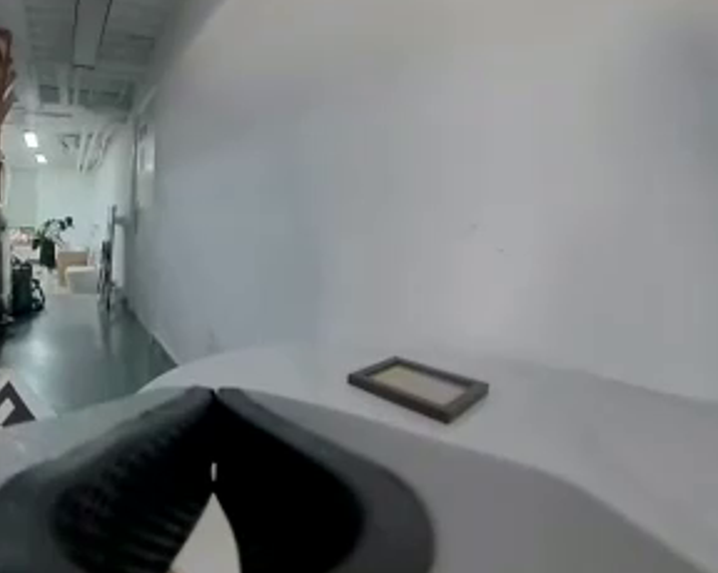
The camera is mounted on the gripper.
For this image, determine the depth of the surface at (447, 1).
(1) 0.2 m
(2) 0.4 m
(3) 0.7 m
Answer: 3
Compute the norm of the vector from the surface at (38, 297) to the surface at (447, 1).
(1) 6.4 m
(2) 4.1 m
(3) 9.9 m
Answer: 2
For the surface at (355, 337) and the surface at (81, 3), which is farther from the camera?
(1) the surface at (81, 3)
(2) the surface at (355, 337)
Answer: 1
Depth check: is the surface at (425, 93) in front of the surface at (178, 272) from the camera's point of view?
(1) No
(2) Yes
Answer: 2
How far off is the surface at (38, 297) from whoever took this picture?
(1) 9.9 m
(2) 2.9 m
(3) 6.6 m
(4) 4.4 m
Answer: 2
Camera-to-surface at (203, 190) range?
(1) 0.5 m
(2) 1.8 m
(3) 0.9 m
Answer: 2
